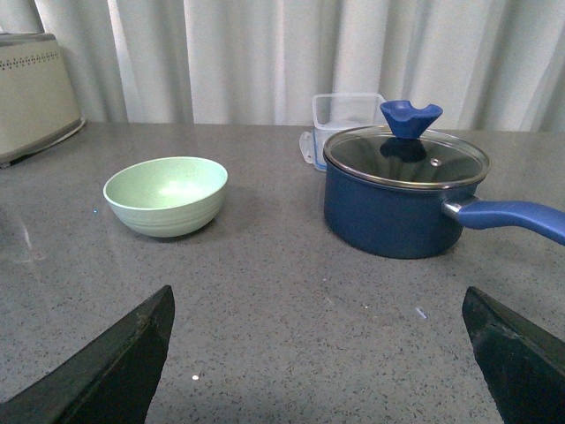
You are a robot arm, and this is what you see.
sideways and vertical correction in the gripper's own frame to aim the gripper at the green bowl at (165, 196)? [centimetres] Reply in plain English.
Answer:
The alignment correction needed for the green bowl at (165, 196) in the tool frame is 15.9 cm left and 13.3 cm down.
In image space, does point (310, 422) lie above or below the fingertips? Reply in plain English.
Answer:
In the shot, point (310, 422) is below the fingertips.
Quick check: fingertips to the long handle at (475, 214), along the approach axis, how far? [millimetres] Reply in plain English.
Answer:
For the fingertips to be even with the long handle at (475, 214), the arm must advance 182 mm.
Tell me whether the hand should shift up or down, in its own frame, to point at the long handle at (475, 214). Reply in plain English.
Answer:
To aim directly at the long handle at (475, 214), the end effector must shift, in its own frame, down.
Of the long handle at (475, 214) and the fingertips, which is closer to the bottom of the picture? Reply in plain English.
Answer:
The fingertips are closer to the bottom edge than the long handle at (475, 214).
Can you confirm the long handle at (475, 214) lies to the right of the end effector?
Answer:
Yes
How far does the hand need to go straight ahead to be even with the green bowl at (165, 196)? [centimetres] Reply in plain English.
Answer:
In the pointing direction, the distance still to close between the jaws and the green bowl at (165, 196) is 32.5 cm.
